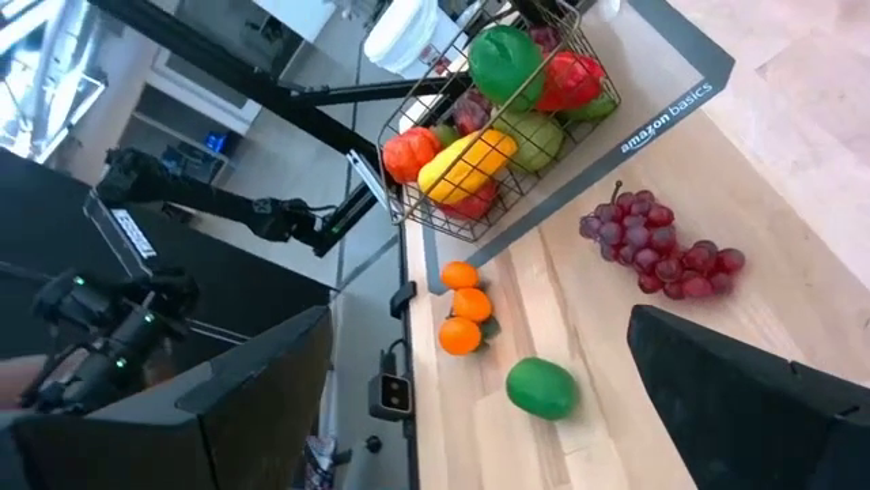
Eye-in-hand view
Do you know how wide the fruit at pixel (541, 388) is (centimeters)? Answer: 6.0 centimetres
